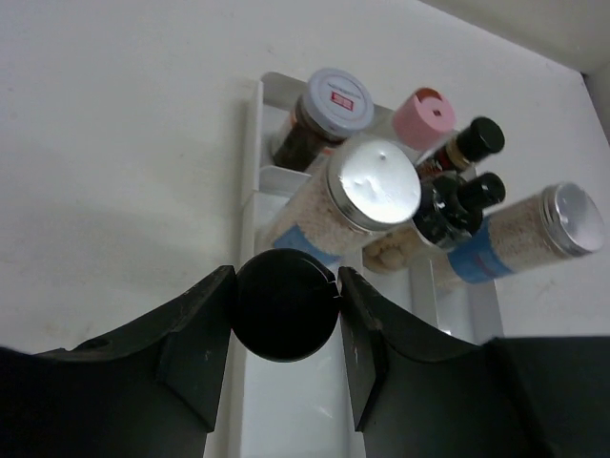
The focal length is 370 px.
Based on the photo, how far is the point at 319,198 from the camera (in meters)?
0.218

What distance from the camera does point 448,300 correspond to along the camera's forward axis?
15.60 inches

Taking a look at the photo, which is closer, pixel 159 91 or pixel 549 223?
pixel 549 223

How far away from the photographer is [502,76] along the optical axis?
614 millimetres

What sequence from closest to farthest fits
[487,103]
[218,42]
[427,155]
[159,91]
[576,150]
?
[159,91] → [218,42] → [427,155] → [487,103] → [576,150]

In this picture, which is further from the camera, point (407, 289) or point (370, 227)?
point (407, 289)

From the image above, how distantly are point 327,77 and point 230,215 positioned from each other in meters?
0.144

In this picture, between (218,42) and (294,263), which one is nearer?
(294,263)

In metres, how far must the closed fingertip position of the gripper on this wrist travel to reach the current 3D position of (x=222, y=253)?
0.182

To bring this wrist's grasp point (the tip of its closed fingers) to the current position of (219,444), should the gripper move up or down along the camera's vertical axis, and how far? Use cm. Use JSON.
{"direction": "down", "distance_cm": 13.5}

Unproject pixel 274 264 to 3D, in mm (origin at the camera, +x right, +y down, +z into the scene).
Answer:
(-9, 11, 137)

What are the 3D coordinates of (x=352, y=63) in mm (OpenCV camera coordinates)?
(70, -219, 474)

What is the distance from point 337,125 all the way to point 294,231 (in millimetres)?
99

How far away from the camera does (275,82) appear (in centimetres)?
36.8

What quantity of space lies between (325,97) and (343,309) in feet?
0.700

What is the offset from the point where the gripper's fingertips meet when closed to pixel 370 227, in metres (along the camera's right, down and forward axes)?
(0.045, -0.020, 0.059)

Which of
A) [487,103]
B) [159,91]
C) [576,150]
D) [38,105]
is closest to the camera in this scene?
[38,105]

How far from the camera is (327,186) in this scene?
20.8 centimetres

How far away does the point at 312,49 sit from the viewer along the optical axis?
0.454 metres

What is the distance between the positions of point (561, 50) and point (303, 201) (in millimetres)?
798

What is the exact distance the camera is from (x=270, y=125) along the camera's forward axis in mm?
386

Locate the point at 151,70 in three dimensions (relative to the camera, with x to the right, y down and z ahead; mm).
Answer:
(-142, -158, 356)

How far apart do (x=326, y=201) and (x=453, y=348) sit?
0.152 m

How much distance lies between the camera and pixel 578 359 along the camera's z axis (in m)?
0.032

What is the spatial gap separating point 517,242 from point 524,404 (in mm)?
309

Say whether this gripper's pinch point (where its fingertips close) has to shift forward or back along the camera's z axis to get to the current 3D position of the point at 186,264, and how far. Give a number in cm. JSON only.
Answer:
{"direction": "forward", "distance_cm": 15.6}

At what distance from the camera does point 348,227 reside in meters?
0.214
